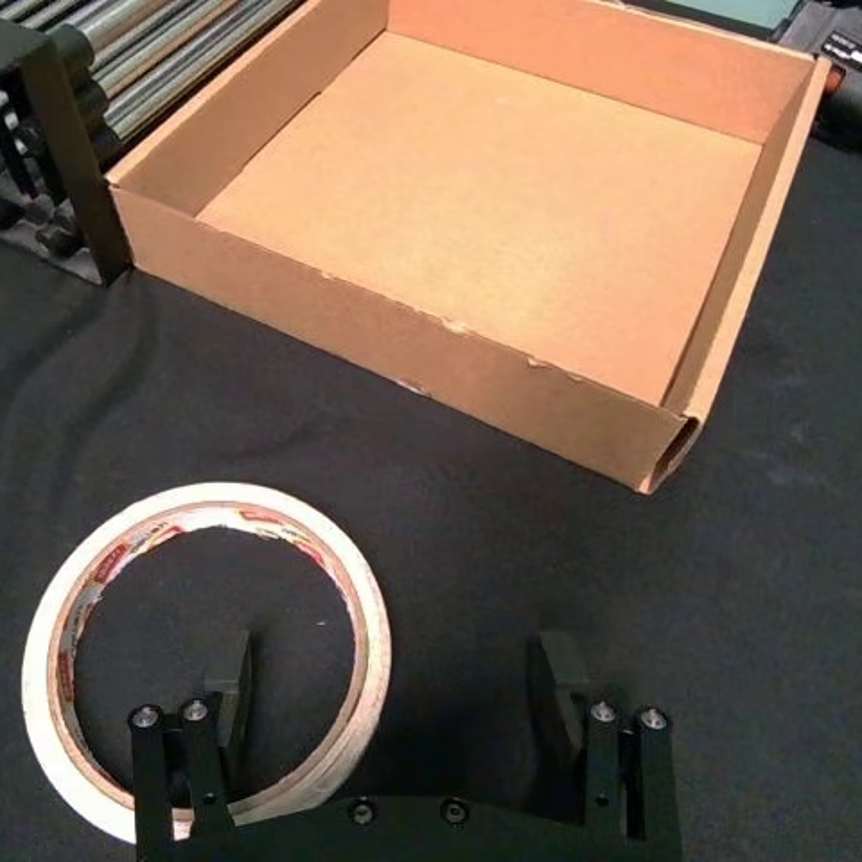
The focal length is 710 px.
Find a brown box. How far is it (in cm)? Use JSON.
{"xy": [510, 205], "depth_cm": 28.2}
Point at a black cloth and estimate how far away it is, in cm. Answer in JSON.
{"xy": [756, 600], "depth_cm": 19.5}
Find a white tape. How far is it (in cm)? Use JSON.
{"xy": [254, 510], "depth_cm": 20.3}
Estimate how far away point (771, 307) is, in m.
0.25
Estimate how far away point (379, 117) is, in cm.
31.4
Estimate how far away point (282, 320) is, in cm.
24.1
